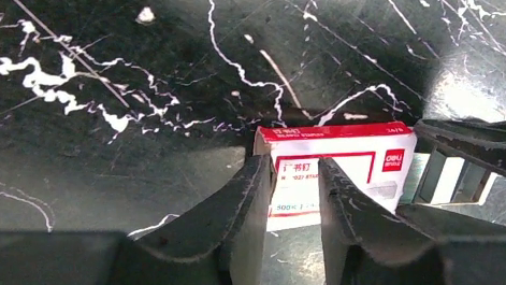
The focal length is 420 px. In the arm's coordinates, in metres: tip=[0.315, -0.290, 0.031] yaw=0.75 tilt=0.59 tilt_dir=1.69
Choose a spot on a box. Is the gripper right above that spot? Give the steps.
Box: at (374, 153)
Going straight down, the gripper lands at: (288, 160)
Error right in the image ≈ 0.037 m
Error up in the image ≈ -0.004 m
Image right, in the arm's axes = (cos(yaw), sin(yaw)) = (cos(0.75), sin(0.75)) = (0.732, 0.682)
Image up, in the arm's axes = (-sin(yaw), cos(yaw)) = (-0.682, 0.732)
Move = error right · image right + error up · image up = 0.037 · (0.732, 0.682) + (-0.004) · (-0.682, 0.732) = (0.030, 0.022) m
Target = tip + move = (0.315, -0.290) + (0.030, 0.022) = (0.345, -0.268) m
Length of the move = √(0.030² + 0.022²) = 0.037 m
Lined up (within 0.02 m)? 0.037 ≥ 0.02, so no
